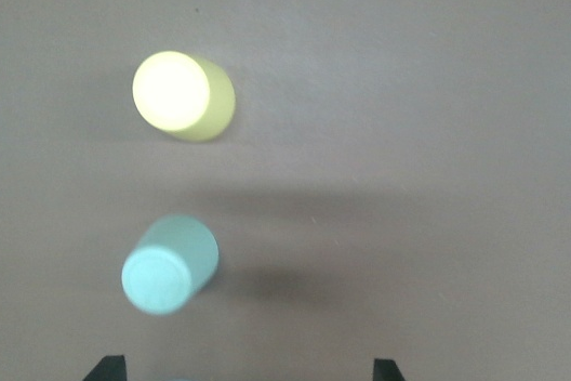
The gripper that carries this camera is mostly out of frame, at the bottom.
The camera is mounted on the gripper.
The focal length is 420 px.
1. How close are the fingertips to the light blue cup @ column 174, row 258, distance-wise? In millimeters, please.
The fingertips are 176 millimeters from the light blue cup @ column 174, row 258.
